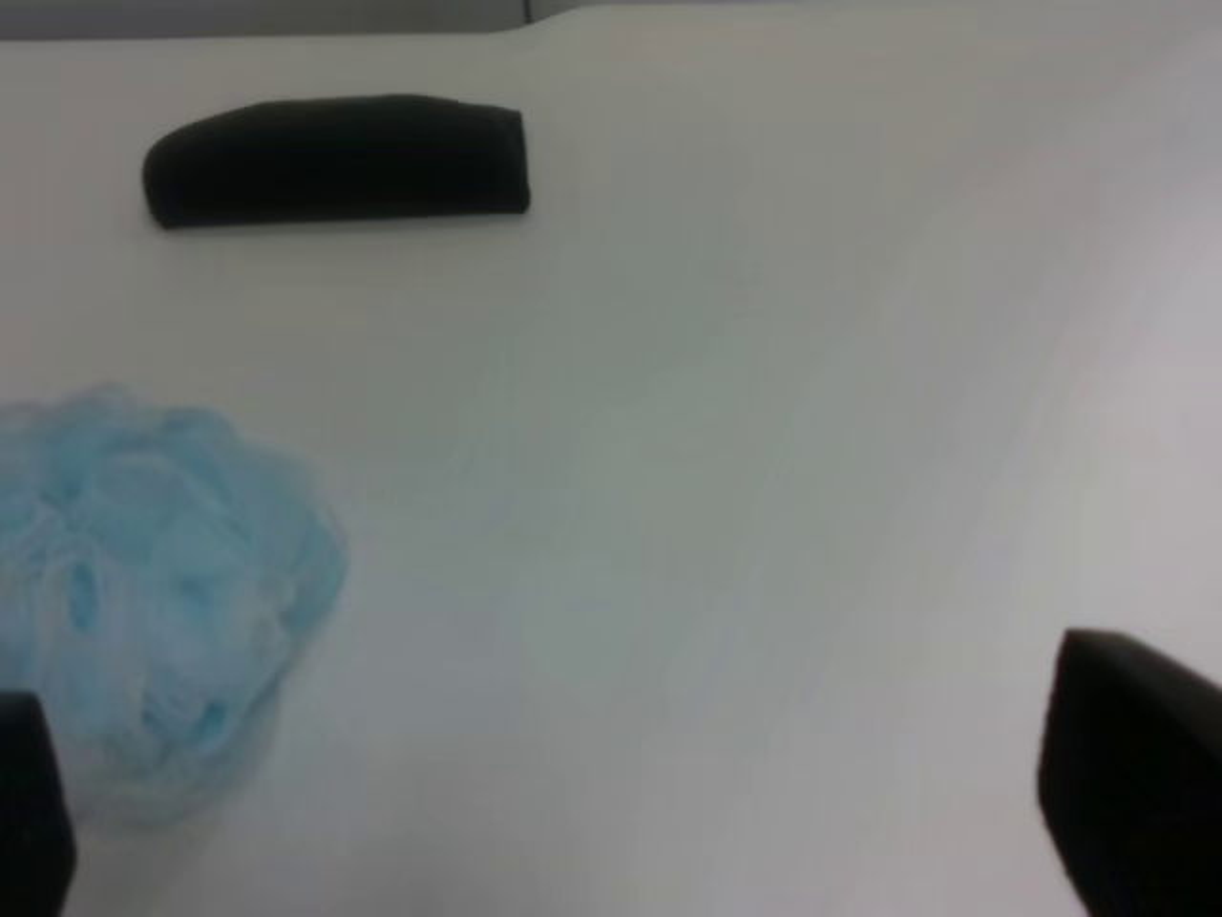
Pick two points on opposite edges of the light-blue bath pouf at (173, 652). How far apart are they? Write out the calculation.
Real size ≈ 12.2 cm
Edge pixels: (173, 409), (173, 818)
Size in pixels = 818 - 409 = 409 px
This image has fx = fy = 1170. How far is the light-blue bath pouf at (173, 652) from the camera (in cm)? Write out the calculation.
Depth = focal length * real size / size in pixels = 1170 * 12.2 / 409 = 34.9 cm
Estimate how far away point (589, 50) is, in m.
0.597
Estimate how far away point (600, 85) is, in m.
0.582
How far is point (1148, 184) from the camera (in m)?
0.523
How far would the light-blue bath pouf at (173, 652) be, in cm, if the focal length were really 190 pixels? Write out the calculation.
Depth = focal length * real size / size in pixels = 190 * 12.2 / 409 = 5.7 cm
